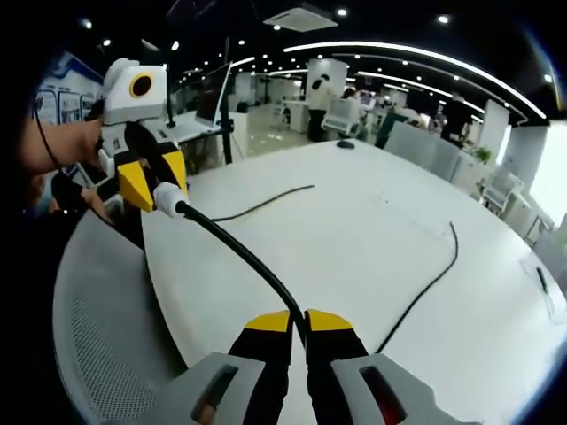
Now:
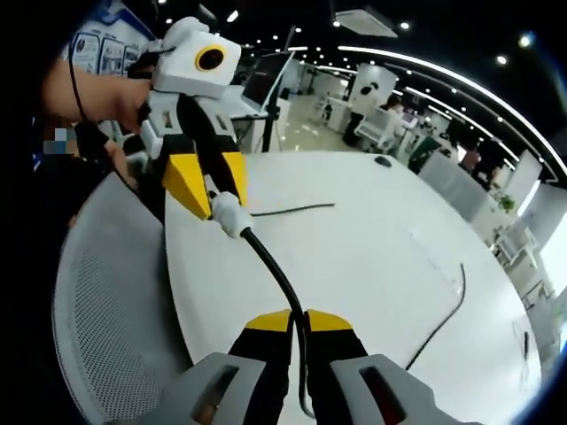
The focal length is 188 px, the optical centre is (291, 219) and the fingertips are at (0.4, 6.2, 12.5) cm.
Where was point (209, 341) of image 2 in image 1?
[204, 349]
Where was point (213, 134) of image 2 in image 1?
[156, 143]
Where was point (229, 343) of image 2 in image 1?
[228, 345]
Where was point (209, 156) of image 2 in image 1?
[156, 163]
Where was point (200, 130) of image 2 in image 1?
[145, 145]
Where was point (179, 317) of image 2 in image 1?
[172, 333]
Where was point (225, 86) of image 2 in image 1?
[163, 106]
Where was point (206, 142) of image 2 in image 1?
[152, 154]
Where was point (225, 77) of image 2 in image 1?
[158, 97]
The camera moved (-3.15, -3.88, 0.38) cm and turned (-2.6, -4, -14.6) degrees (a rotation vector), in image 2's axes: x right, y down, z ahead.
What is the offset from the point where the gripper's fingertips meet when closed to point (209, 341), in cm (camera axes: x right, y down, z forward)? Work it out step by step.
Same point in image 1: (204, 349)
Lens distortion: too large to triangulate
Depth by eye ~ 20.3 cm
Right of the camera ~ -11.4 cm
Down from the camera ~ 17.0 cm
From the fingertips = (right, down, depth) - fingertips = (-11.4, 17.0, 20.3) - (0.4, 6.2, 12.5) = (-11.8, 10.8, 7.8) cm
Is that point where the fingertips would close? no
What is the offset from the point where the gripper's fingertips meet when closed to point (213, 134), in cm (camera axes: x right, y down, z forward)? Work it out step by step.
Same point in image 1: (156, 143)
Lens distortion: too large to triangulate
Depth by eye ~ 13.9 cm
Right of the camera ~ -6.6 cm
Down from the camera ~ -7.3 cm
From the fingertips = (right, down, depth) - fingertips = (-6.6, -7.3, 13.9) - (0.4, 6.2, 12.5) = (-7.0, -13.5, 1.4) cm
Is that point where the fingertips would close? no
